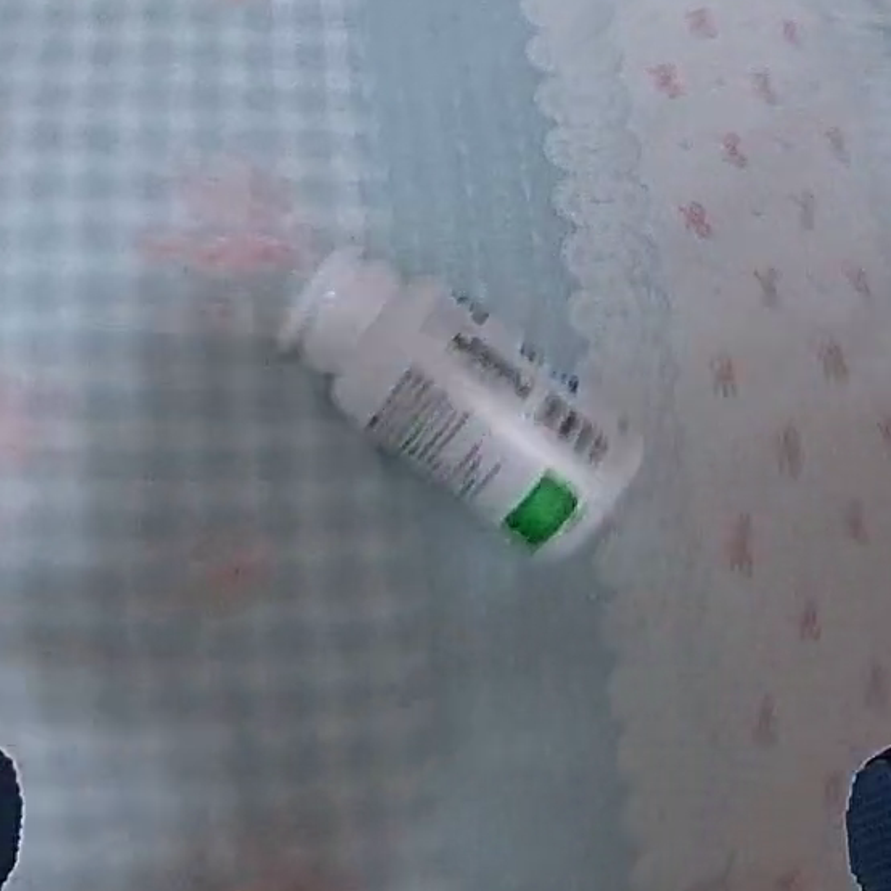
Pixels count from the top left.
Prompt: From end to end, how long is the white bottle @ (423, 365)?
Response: Maybe 11.4 cm.

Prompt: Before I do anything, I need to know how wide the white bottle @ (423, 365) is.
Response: Maybe 5.0 cm.

